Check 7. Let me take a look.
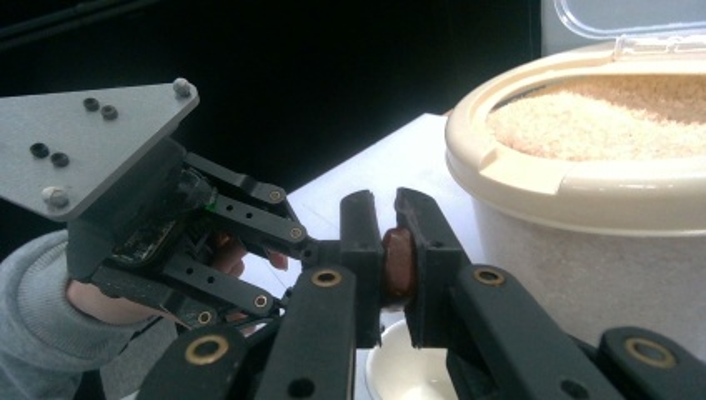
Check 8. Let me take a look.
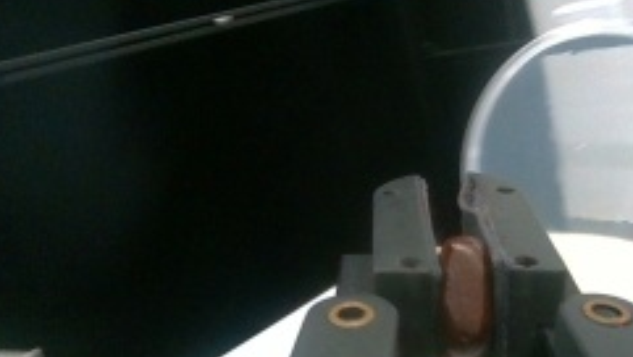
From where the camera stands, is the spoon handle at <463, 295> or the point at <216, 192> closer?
The spoon handle at <463, 295>, I think.
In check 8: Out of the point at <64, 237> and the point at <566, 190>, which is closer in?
The point at <566, 190>, it seems.
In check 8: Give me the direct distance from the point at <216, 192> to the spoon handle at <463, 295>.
About 1.286 metres.
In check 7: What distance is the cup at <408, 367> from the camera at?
About 0.232 metres.
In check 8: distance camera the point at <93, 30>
I'd estimate 1.175 metres.
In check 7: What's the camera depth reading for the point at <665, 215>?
About 0.137 metres.
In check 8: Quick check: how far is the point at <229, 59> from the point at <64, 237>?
Close to 0.509 metres.
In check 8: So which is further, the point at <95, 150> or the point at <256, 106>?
The point at <256, 106> is the more distant one.
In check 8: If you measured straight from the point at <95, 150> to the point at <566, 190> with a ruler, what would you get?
Estimated: 1.045 metres.
